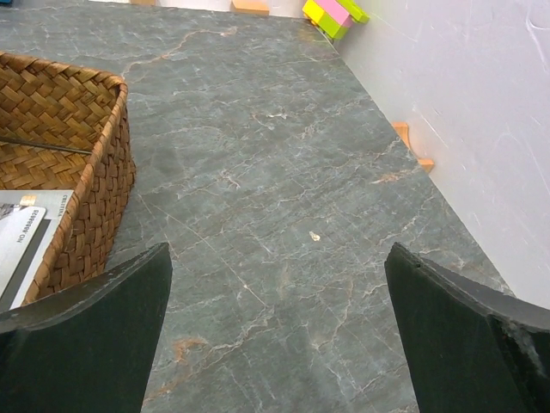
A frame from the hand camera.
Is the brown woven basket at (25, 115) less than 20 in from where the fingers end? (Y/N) Y
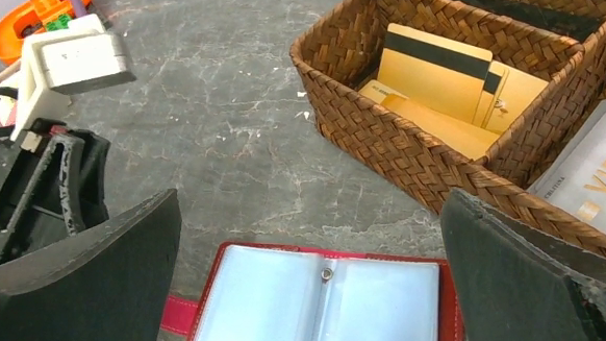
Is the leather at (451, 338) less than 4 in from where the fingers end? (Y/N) N
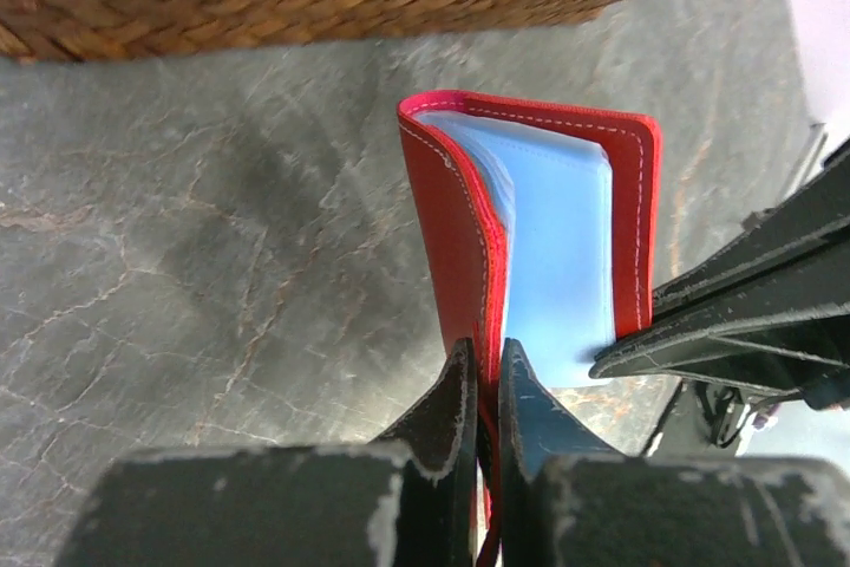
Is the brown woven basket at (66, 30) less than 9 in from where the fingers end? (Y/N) Y
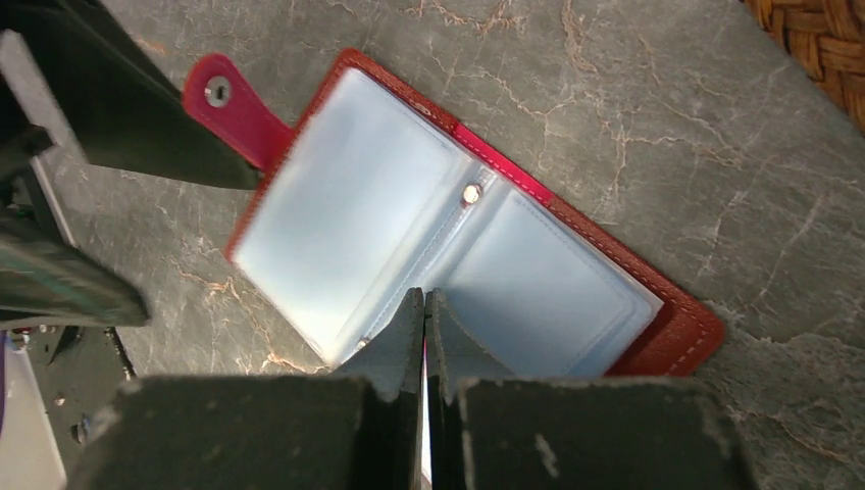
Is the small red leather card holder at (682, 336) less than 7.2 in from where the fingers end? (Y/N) Y
